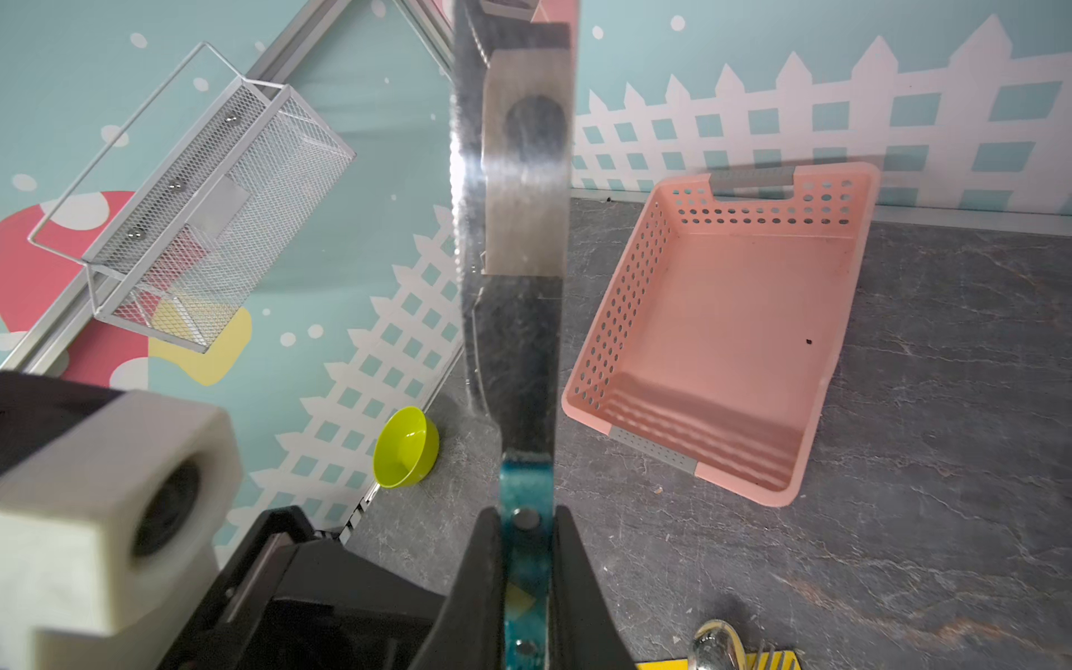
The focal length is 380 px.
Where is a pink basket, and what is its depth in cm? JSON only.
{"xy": [724, 302], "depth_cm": 43.2}
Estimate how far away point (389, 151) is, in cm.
57.8
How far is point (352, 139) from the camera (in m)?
0.54
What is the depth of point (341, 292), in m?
0.58
